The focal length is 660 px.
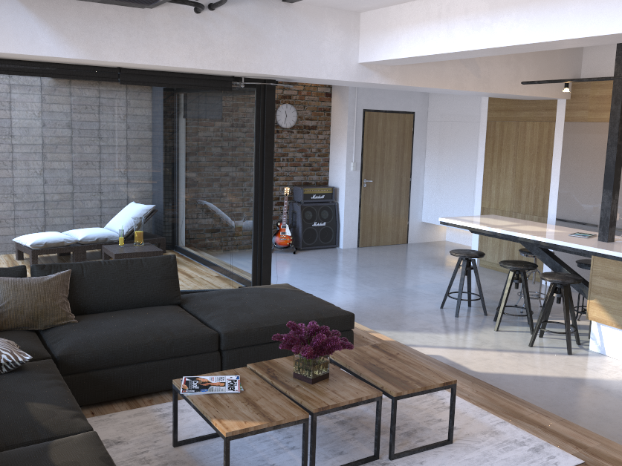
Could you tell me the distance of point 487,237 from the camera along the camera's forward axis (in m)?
8.87

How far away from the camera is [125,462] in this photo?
10.4 ft

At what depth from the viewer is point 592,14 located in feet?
12.9

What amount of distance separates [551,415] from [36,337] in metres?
3.13

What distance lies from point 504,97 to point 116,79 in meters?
4.55

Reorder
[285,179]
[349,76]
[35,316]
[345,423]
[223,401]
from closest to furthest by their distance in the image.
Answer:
[223,401]
[345,423]
[35,316]
[349,76]
[285,179]

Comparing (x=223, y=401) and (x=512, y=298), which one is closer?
(x=223, y=401)

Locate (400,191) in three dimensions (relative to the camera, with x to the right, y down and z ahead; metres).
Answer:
(1.43, -0.66, 10.49)

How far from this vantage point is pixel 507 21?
4.51m

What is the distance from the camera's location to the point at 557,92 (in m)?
7.48

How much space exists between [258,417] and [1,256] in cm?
396

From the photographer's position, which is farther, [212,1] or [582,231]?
[582,231]

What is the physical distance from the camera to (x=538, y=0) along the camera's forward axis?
427 centimetres

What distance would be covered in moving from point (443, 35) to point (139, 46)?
2327 mm

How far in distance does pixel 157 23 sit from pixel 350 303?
3.41 m

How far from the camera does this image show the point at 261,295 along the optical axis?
4.85 m

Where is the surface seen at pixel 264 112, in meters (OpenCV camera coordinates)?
(-0.44, -1.14, 6.21)

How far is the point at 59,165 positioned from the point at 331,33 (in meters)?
2.67

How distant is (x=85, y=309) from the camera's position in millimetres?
4303

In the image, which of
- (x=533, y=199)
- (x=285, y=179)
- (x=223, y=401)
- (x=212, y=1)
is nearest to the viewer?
(x=223, y=401)

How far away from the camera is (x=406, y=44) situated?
544 cm

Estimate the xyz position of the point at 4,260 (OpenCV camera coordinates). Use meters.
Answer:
(-2.71, 0.24, 5.89)

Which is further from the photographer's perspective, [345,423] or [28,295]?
[28,295]
